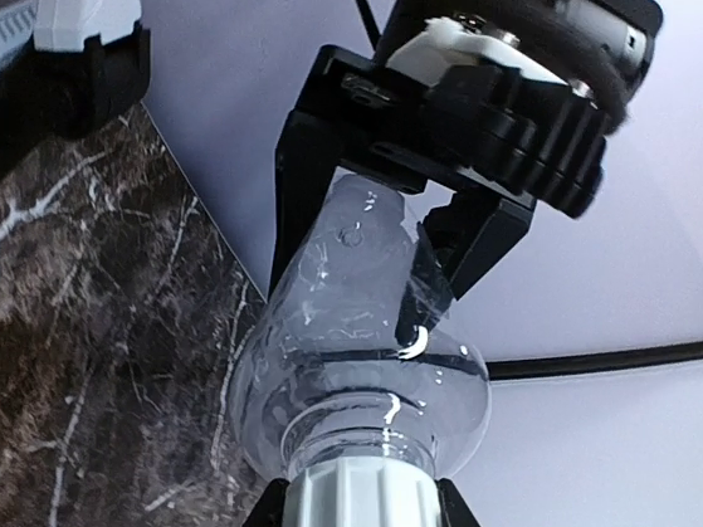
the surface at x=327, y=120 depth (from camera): 14.2 cm
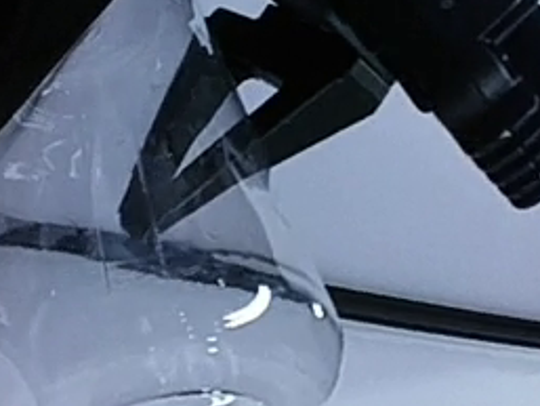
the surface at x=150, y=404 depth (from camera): 9.8 cm
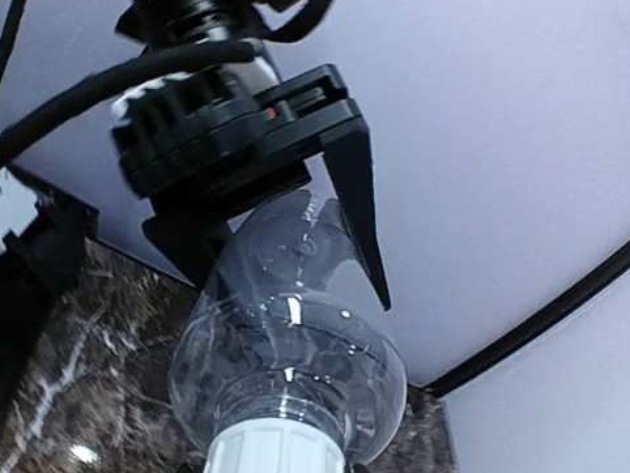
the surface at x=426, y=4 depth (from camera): 41.3 cm
